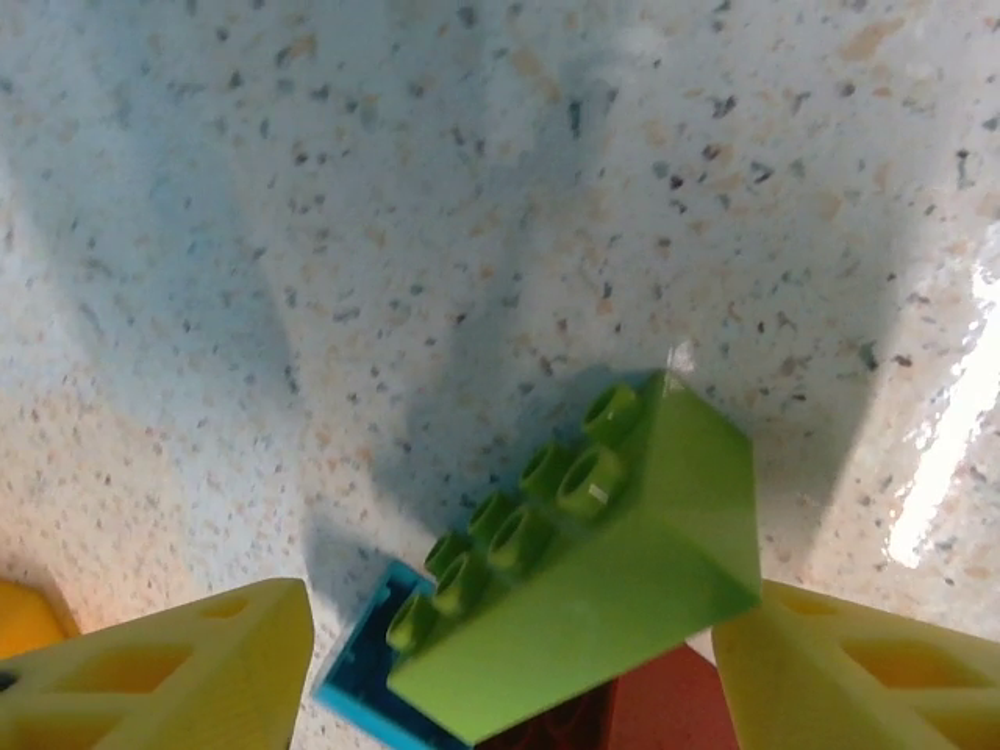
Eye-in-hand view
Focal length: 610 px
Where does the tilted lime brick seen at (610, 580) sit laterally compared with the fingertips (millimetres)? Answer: The TCP must translate sideways to align with the tilted lime brick seen at (610, 580), by 12 millimetres right.
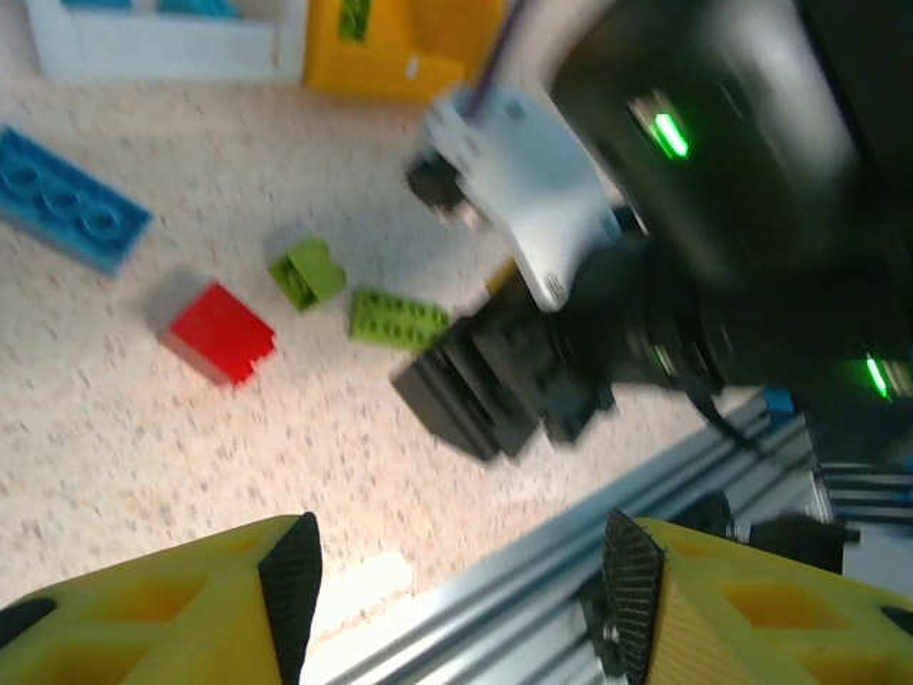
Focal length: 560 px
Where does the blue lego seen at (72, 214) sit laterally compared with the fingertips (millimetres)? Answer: The TCP must translate sideways to align with the blue lego seen at (72, 214), by 171 millimetres left.
